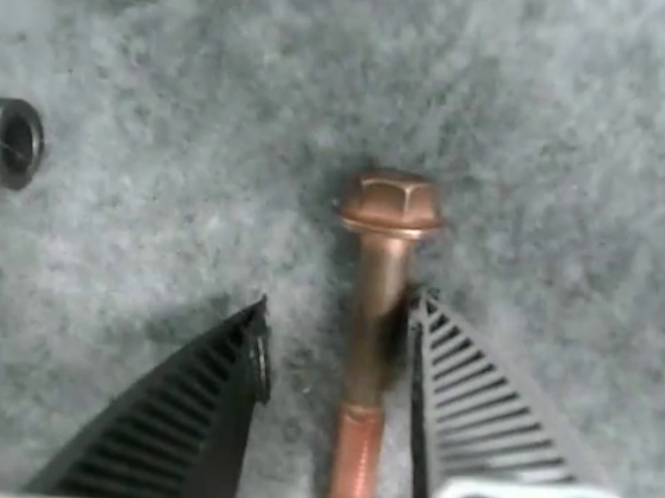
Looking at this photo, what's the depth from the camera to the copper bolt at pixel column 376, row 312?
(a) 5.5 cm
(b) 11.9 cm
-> b
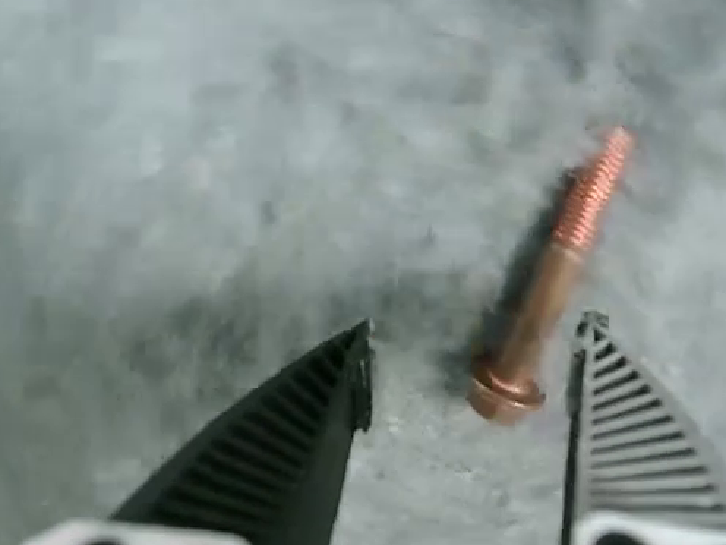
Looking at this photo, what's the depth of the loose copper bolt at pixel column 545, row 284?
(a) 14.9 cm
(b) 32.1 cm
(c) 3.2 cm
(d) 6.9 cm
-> a
